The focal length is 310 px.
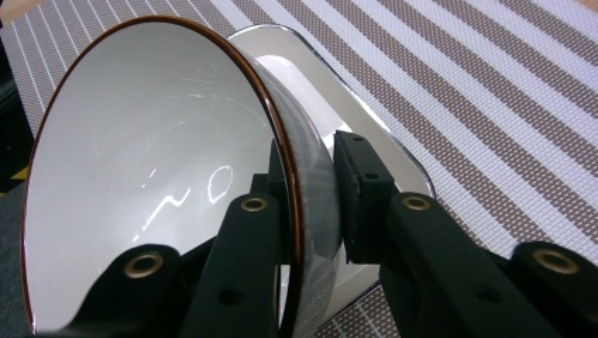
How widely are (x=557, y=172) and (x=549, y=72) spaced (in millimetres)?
54

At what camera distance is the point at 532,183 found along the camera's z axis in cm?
13.7

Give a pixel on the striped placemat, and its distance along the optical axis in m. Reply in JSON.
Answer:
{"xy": [495, 106], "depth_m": 0.152}

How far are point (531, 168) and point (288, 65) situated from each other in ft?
0.445

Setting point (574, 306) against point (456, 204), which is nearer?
point (574, 306)

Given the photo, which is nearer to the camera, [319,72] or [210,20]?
[319,72]

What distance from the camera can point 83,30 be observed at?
23.6 centimetres

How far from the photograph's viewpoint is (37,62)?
234 millimetres

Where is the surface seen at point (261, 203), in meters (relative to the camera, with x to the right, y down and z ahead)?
(-0.009, 0.009, 0.079)

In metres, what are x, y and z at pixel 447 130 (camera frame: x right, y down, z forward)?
(0.075, -0.019, 0.153)

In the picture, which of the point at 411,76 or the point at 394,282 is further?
the point at 411,76

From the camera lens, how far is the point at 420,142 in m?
0.153

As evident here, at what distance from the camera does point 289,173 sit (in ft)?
0.250

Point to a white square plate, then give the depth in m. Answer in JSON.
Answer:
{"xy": [367, 119], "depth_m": 0.161}

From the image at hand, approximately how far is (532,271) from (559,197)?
0.104 meters

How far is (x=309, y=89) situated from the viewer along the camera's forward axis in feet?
0.570

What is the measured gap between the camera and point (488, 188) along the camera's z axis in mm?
140

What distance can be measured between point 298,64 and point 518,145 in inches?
4.80

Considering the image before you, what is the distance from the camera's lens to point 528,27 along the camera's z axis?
163 millimetres
